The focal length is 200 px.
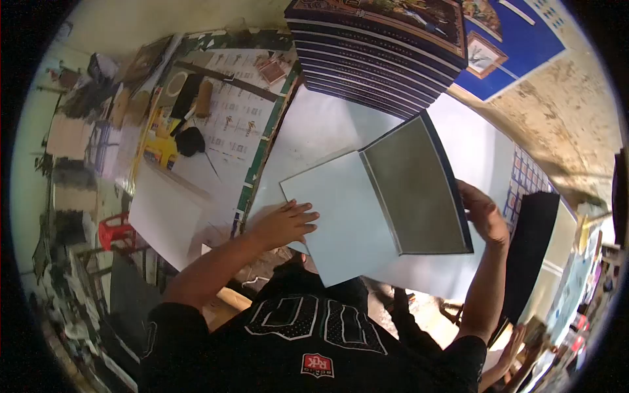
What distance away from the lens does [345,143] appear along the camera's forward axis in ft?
1.62

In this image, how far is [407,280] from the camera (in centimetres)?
48.8

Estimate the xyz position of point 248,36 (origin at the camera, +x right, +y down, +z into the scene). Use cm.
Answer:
(-23.0, -52.2, 46.4)

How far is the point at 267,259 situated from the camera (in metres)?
1.28

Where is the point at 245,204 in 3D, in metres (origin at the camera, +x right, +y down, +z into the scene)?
(-0.186, 0.015, 0.486)

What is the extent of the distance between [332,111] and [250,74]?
26.0 centimetres

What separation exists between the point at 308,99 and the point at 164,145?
0.48m

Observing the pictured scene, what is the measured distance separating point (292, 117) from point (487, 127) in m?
0.62

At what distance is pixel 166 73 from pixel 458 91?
1.05m

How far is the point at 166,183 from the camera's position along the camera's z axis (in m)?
0.44

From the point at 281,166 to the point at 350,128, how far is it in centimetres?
20.2

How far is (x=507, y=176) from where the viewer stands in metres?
0.49

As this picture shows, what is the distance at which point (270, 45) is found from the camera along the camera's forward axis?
46.7 centimetres

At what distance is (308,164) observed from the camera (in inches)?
19.62

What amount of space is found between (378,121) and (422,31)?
0.30 m

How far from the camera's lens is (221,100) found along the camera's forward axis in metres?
0.47

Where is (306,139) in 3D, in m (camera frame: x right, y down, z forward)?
(-0.034, -0.151, 0.503)

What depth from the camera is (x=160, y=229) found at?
0.41 metres
